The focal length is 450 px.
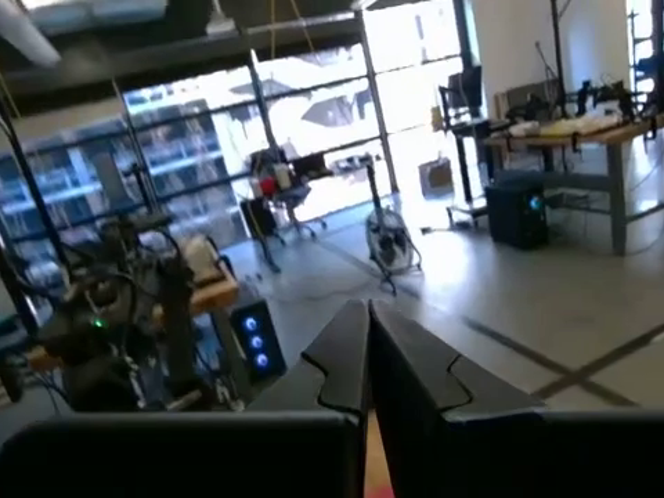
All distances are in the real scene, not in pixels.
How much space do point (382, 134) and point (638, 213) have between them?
2619 millimetres

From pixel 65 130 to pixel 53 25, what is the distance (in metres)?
0.86

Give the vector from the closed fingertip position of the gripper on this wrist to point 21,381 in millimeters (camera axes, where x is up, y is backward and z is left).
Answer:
(-448, -1466, 1103)

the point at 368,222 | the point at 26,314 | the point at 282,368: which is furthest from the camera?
the point at 368,222

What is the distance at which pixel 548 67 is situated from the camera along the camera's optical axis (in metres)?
3.96

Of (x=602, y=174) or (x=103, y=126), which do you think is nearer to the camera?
(x=602, y=174)

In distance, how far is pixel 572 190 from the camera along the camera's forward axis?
316.1 cm

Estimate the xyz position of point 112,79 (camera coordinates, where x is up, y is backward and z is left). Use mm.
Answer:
(1522, -4011, 1969)

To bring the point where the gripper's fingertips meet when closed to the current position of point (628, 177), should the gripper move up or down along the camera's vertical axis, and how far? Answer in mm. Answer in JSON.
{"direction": "up", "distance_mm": 477}

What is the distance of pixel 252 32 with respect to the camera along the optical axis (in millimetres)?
4344

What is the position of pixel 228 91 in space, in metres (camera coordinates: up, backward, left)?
(1.520, -4.344, 0.997)

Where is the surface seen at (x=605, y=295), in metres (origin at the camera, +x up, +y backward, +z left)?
(-0.266, -2.565, -1.567)

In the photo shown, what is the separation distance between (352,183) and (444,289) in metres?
2.08

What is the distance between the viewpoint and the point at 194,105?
13.957 feet

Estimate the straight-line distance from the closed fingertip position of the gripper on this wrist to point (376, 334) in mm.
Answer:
21

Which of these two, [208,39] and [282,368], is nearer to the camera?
[282,368]

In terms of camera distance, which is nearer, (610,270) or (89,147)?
(610,270)

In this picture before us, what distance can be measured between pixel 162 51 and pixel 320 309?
281.1cm

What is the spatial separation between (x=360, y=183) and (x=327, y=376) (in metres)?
4.89

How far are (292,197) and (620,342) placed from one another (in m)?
2.97

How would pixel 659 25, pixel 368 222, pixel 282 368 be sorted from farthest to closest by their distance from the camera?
pixel 659 25, pixel 368 222, pixel 282 368

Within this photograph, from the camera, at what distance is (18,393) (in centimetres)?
157.5

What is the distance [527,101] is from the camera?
347.7 cm

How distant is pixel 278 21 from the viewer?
4.41 metres

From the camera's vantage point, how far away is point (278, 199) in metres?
4.25

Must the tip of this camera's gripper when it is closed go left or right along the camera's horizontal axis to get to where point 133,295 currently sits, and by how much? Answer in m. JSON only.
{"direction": "left", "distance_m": 0.288}

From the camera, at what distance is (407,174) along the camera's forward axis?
4.97 meters
